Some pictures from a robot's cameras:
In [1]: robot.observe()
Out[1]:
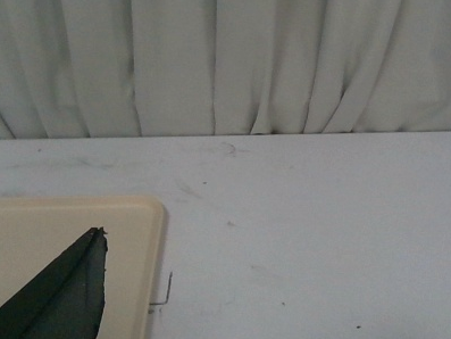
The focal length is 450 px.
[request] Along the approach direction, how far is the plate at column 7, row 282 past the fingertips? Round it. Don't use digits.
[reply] twenty-one centimetres
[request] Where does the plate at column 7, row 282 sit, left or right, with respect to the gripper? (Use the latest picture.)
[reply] left
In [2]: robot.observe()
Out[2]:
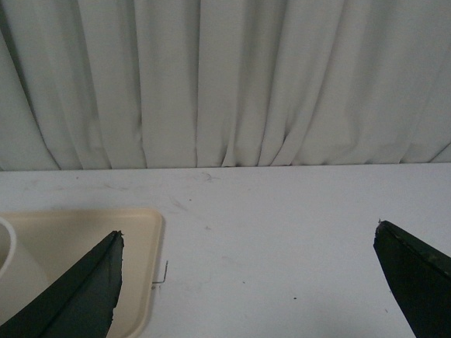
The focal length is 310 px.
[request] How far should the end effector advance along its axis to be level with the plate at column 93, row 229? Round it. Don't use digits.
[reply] twenty-nine centimetres
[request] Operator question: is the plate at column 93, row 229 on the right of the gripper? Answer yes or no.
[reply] no
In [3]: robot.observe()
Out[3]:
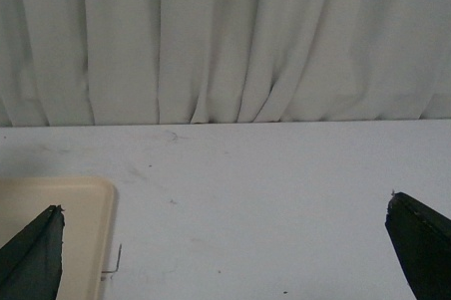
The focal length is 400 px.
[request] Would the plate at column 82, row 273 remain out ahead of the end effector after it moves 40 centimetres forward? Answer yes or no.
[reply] no
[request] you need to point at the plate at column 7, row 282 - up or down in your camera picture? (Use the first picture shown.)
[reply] down
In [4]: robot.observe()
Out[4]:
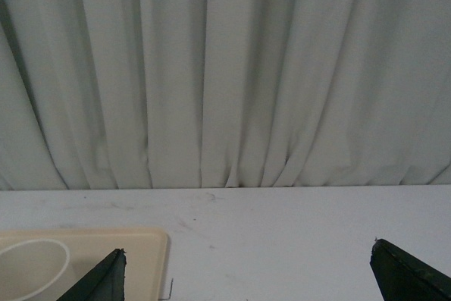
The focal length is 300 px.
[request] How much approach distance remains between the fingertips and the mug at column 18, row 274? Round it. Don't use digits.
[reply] eighteen centimetres
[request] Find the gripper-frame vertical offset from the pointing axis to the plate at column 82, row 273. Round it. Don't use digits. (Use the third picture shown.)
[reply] down by twenty-six centimetres
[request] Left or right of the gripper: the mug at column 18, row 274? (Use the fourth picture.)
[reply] left
